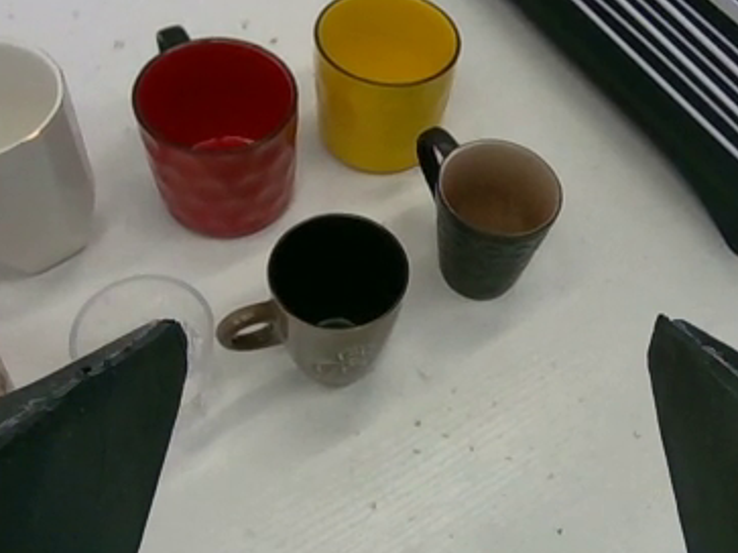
Input: Seen from the reverse side of a transparent slide of this photo, which side of the black cup at (497, 194) is the yellow cup at (385, 45) on: left or right?
Output: Right
Input: Which side of centre would the black cup at (497, 194) appear on in a copy of this photo wrongly mirrored left-to-right twice, right or left?
Output: Right
Input: If pixels are streamed from the bottom row upward, does the yellow cup at (385, 45) arrive before the black cup at (497, 194)?
Output: No
Input: Were the photo printed and hung upside down on a wall, which of the black cup at (497, 194) or the yellow cup at (385, 45) would be seen nearer the ceiling?
Output: The black cup
